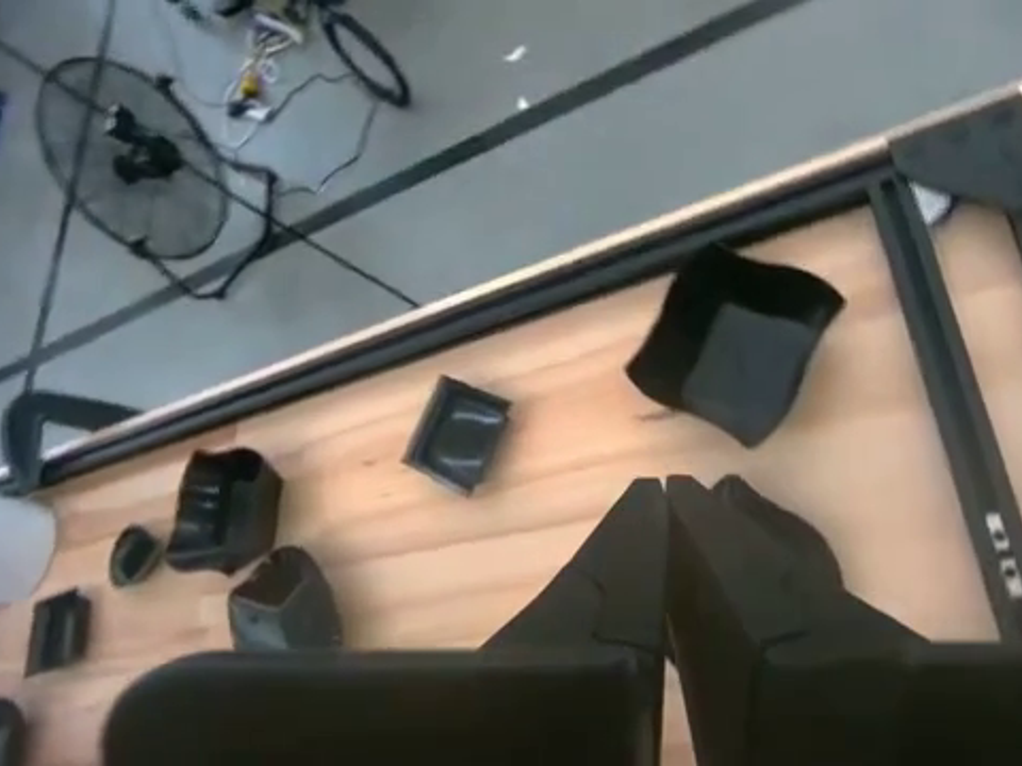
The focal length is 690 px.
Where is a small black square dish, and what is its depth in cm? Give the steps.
Position in the image: (463, 426)
Opposite edges: (438, 479), (478, 390)
Span in the image = √((478 − 438)² + (479 − 390)²) = 98 px
Physical span ≈ 6.1 cm
Depth = focal length × physical span ÷ span in the image = 690 × 6.1 ÷ 98 = 42.9 cm
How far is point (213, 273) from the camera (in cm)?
216.7
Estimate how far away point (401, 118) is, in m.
1.949
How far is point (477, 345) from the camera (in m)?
0.455
